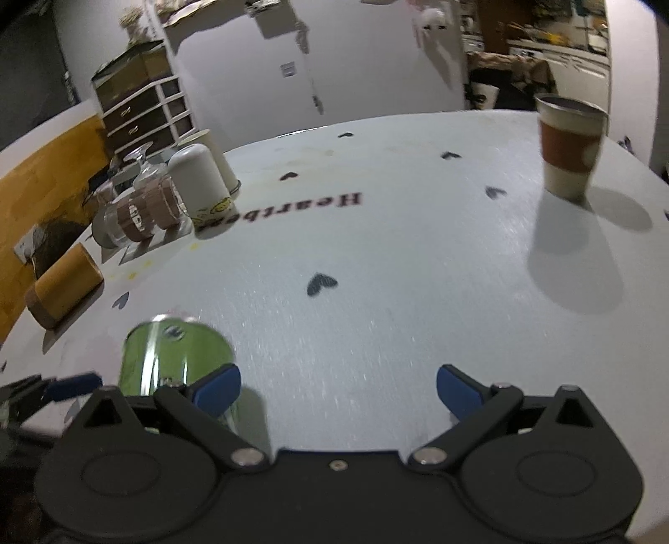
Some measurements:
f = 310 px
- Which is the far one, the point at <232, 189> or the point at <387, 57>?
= point at <387, 57>
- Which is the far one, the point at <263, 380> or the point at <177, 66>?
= point at <177, 66>
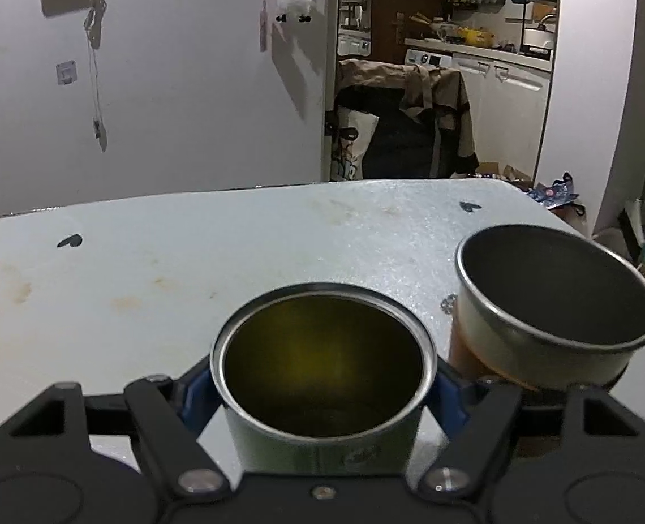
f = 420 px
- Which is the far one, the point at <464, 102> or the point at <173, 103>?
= point at <464, 102>
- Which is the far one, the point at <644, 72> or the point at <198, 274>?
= point at <644, 72>
